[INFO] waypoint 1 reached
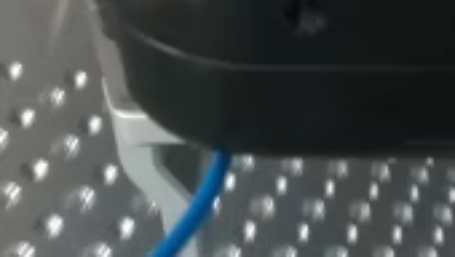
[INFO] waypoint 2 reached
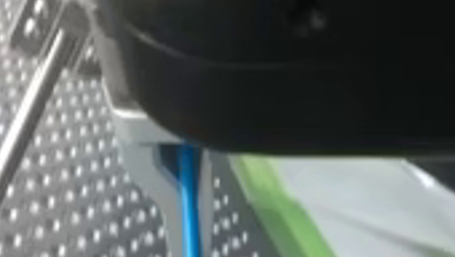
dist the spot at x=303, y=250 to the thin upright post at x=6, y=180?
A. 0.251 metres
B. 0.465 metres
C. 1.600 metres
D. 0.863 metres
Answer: A. 0.251 metres
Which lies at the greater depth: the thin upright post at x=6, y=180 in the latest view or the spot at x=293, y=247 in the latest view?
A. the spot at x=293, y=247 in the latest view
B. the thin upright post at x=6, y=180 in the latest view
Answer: A. the spot at x=293, y=247 in the latest view
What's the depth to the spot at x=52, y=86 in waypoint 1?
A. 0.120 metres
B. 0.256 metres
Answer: B. 0.256 metres
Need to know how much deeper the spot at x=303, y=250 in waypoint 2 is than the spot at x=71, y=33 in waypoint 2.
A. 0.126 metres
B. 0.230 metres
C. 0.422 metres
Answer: B. 0.230 metres
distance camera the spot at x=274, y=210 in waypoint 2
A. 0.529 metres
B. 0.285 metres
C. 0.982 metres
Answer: A. 0.529 metres
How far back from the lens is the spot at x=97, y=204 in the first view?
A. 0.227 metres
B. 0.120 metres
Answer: A. 0.227 metres
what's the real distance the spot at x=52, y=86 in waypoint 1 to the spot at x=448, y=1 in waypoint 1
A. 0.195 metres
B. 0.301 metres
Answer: A. 0.195 metres
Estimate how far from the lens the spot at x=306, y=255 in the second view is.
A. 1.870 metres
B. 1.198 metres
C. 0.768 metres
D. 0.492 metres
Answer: D. 0.492 metres
